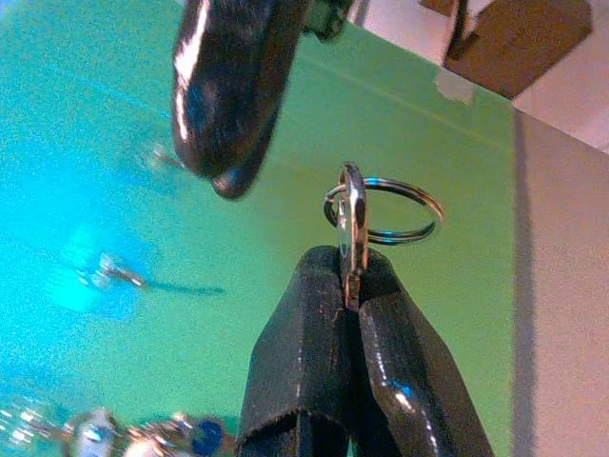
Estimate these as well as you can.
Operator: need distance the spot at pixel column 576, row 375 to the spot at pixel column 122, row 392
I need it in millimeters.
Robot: 360 mm.
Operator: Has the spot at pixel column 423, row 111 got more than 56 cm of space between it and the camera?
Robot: No.
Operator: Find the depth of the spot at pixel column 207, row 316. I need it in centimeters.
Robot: 25.5 cm.
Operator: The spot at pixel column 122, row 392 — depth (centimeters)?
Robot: 22.6 cm.
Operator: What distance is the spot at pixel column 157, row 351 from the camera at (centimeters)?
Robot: 23.9 cm.
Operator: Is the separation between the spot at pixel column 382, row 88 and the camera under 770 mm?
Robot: Yes.
